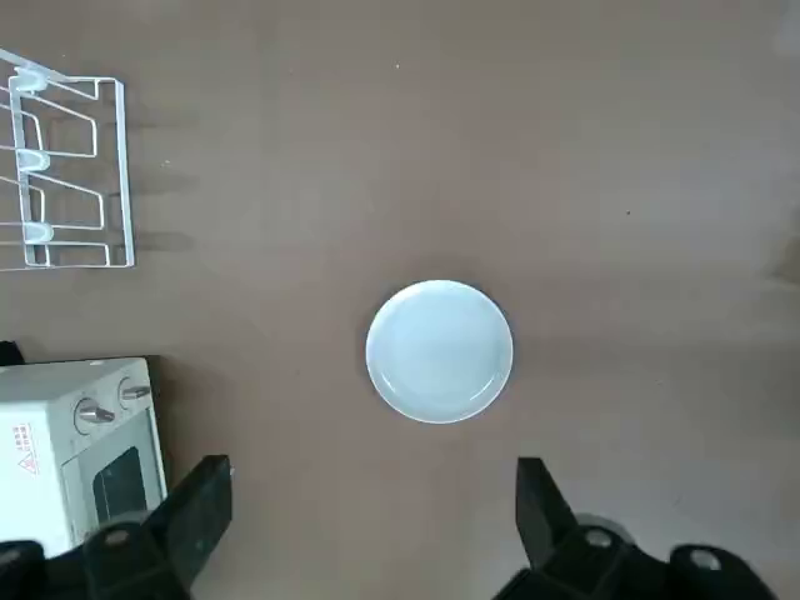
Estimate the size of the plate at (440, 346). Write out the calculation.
Real size ≈ 18.3 cm
Opposite edges: (366, 351), (511, 351)
Size in the image = 511 − 366 = 145 px
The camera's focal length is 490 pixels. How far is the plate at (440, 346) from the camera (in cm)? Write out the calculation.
Distance from the camera = focal length × real size ÷ size in the image = 490 × 18.3 ÷ 145 = 61.8 cm
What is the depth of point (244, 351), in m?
0.635
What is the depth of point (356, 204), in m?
0.604
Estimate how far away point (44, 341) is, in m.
0.638
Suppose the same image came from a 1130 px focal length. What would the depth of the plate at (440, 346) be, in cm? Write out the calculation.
Distance from the camera = focal length × real size ÷ size in the image = 1130 × 18.3 ÷ 145 = 142.6 cm
